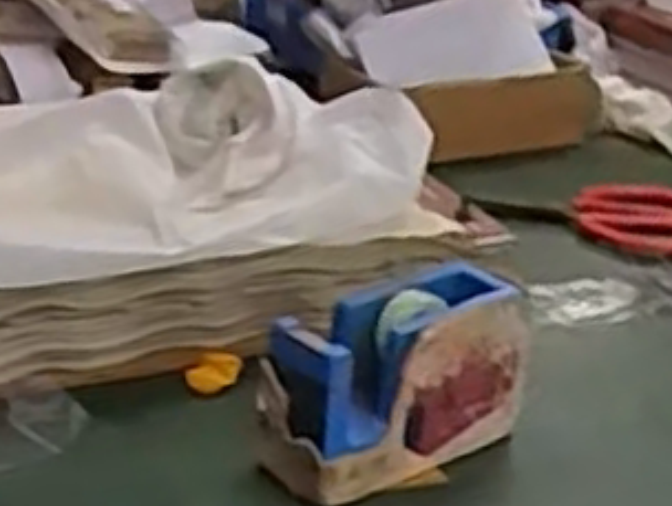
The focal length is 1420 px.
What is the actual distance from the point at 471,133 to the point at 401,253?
31.2cm

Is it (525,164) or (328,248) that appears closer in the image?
(328,248)

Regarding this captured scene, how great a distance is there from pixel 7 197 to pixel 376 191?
212mm

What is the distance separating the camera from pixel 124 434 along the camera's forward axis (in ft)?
2.322

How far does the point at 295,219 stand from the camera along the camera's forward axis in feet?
2.613

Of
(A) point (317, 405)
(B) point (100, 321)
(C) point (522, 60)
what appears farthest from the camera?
(C) point (522, 60)

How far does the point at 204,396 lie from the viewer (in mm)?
756

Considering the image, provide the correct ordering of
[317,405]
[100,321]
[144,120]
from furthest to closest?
[144,120]
[100,321]
[317,405]

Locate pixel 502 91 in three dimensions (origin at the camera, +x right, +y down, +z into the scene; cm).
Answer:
(12.6, -12.3, 110.9)

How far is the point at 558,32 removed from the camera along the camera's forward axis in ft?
4.056

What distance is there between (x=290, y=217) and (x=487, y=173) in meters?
0.350

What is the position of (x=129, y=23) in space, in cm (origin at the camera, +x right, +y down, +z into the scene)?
(-16.1, -18.0, 110.1)

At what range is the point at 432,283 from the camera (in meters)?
0.713

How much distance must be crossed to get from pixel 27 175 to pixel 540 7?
54.6cm

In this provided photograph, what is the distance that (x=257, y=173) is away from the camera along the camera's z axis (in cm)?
85.6

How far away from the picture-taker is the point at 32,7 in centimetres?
105.3

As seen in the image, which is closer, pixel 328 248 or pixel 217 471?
pixel 217 471

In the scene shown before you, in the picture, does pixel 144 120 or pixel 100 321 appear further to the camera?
pixel 144 120

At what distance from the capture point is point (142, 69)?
3.464 ft

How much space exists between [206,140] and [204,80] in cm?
4.0

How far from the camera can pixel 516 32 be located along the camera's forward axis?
111.6 cm

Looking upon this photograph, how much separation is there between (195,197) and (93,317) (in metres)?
0.115

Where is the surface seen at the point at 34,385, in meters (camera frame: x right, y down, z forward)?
(-0.158, 0.070, 0.731)
